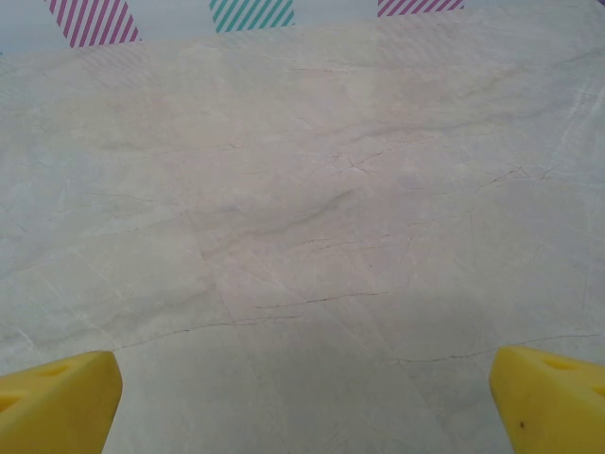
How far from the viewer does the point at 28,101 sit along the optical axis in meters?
0.34

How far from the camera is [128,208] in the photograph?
23.6 centimetres

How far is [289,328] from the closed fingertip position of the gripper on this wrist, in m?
0.08

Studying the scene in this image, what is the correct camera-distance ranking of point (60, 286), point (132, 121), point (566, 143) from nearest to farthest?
point (60, 286)
point (566, 143)
point (132, 121)

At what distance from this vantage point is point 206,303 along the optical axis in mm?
186

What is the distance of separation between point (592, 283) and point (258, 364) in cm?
15.8

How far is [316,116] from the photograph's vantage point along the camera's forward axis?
0.28 meters

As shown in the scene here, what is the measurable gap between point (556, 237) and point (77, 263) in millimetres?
260

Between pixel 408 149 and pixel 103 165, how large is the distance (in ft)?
0.70

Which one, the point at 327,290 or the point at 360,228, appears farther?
the point at 360,228

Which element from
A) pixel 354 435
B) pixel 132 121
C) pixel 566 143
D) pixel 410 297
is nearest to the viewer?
pixel 354 435

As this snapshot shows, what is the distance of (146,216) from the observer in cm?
23.0

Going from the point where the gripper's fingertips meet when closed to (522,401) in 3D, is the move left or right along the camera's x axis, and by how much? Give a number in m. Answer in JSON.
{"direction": "right", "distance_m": 0.049}

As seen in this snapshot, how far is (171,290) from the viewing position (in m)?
0.19

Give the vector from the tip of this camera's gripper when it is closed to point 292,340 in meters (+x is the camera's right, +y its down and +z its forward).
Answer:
(-0.004, 0.016, 0.076)

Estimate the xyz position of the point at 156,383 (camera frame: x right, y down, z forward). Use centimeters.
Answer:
(-6.3, 6.9, 16.3)

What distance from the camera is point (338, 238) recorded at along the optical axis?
20.3 centimetres

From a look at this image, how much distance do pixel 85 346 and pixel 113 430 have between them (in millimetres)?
46

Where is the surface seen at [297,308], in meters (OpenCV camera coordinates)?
(0.000, 0.039, 0.179)

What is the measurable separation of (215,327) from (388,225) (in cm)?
10.6

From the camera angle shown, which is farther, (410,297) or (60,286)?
(60,286)

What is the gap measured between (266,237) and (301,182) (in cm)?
4.7

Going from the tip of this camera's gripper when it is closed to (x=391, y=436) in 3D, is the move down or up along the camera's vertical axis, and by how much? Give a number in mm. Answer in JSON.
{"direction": "down", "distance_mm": 44}

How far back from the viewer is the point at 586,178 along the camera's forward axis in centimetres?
21.1

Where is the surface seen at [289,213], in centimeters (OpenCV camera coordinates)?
(-0.5, -0.9, 21.9)

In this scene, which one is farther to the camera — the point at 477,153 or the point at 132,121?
the point at 132,121

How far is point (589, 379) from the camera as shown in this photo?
72mm
